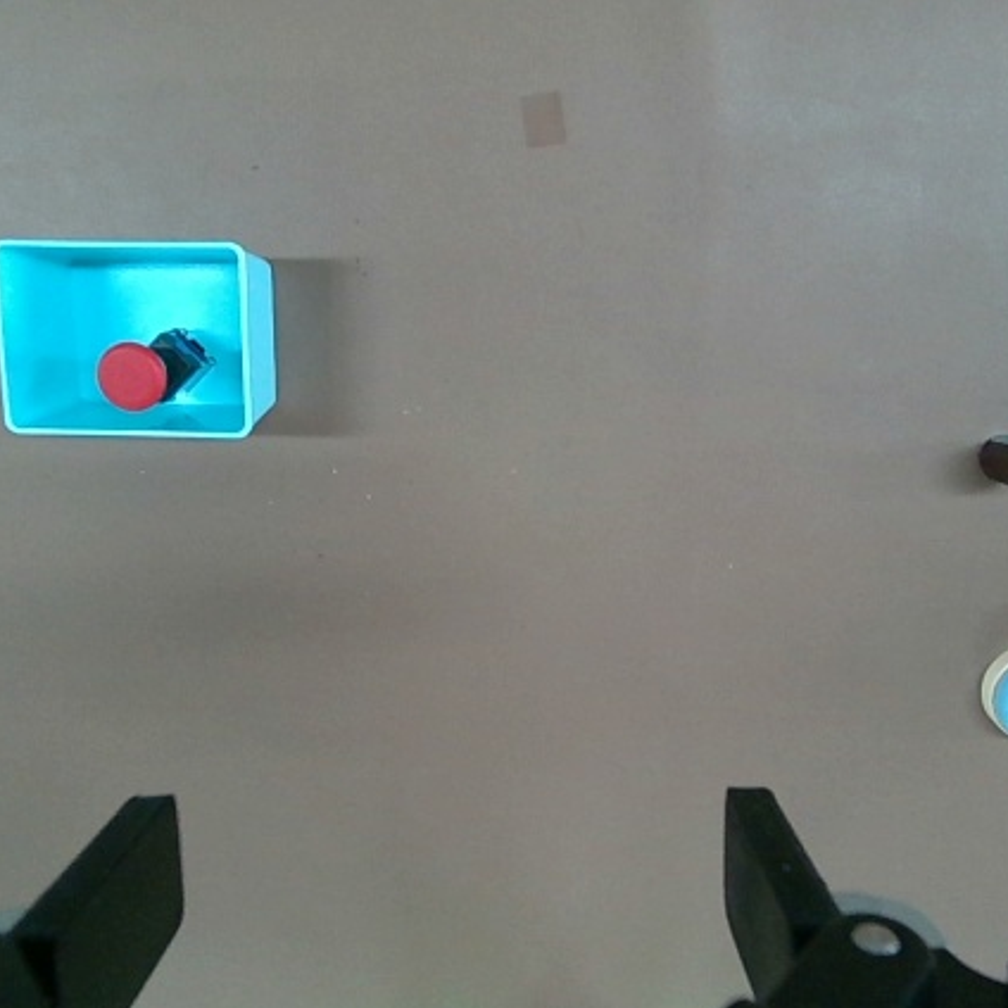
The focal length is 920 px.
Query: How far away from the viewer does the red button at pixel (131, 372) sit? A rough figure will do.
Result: 50 cm
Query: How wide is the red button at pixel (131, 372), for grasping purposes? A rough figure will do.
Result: 4 cm
